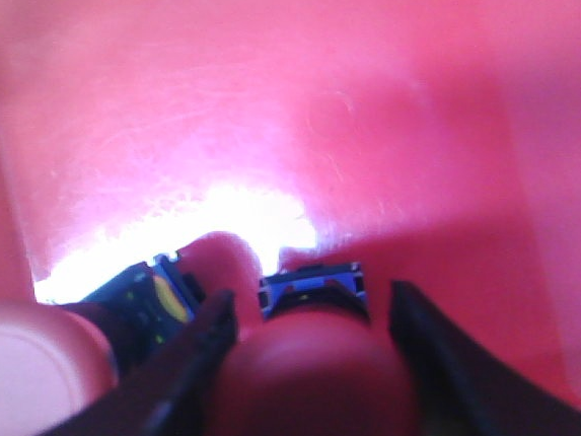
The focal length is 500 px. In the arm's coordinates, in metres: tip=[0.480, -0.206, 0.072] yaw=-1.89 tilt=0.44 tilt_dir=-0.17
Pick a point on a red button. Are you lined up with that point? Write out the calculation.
Red button: pixel (312, 363)
Going straight down, the gripper lands at: (321, 325)
Gap right in the picture ≈ 0.001 m
Gap up in the picture ≈ 0.000 m
Picture right, in the arm's axes = (cos(yaw), sin(yaw)) = (cos(-1.89), sin(-1.89)) = (-0.314, -0.949)
Picture up, in the arm's axes = (-sin(yaw), cos(yaw)) = (0.949, -0.314)
Move = gap right × picture right + gap up × picture up = 0.001 × (-0.314, -0.949) + 0.000 × (0.949, -0.314) = (0.000, -0.001) m
Goal = tip + move = (0.480, -0.206) + (0.000, -0.001) = (0.480, -0.207) m
Length of the move = √(0.000² + (-0.001)²) = 0.001 m
Lined up (within 0.02 m)? 0.001 < 0.02, so yes
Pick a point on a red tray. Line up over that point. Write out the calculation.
Red tray: pixel (393, 109)
Going straight down, the gripper lands at: (321, 325)
Gap right in the picture ≈ 0.022 m
Gap up in the picture ≈ 0.060 m
Picture right, in the arm's axes = (cos(yaw), sin(yaw)) = (cos(-1.89), sin(-1.89)) = (-0.314, -0.949)
Picture up, in the arm's axes = (-sin(yaw), cos(yaw)) = (0.949, -0.314)
Move = gap right × picture right + gap up × picture up = 0.022 × (-0.314, -0.949) + 0.060 × (0.949, -0.314) = (0.050, -0.040) m
Goal = tip + move = (0.480, -0.206) + (0.050, -0.040) = (0.530, -0.246) m
Length of the move = √(0.050² + (-0.040)²) = 0.064 m
Lined up before moving (within 0.02 m)? 0.064 ≥ 0.02, so no
